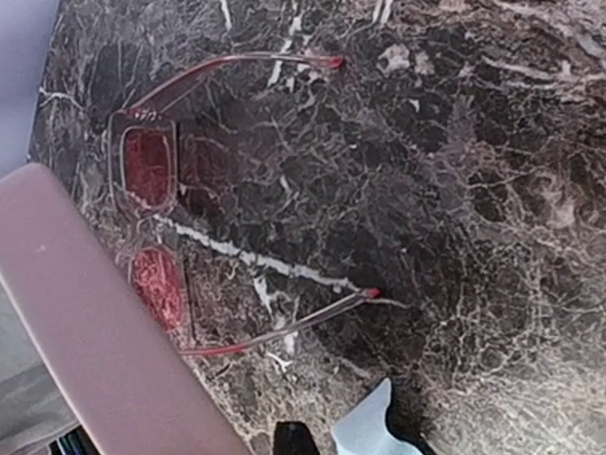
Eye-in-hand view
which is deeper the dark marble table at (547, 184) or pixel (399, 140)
pixel (399, 140)
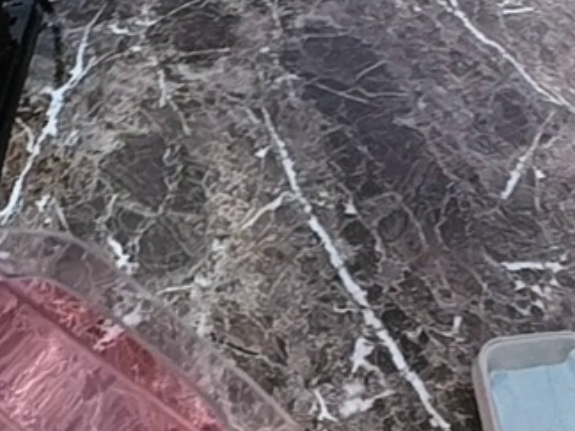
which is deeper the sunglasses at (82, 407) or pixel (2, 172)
pixel (2, 172)
